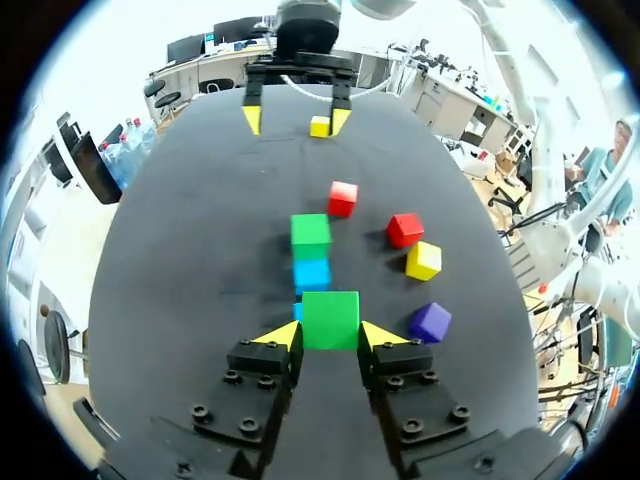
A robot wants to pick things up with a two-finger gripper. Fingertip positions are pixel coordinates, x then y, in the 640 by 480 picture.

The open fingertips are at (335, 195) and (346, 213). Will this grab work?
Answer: No

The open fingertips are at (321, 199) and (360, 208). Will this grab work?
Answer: Yes

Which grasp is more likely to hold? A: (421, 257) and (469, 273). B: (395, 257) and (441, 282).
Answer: B

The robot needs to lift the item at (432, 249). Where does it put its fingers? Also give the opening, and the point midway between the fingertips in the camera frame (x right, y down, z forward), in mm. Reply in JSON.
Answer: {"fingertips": [[389, 257], [445, 282]], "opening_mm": 80, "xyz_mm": [105, 30, 230]}

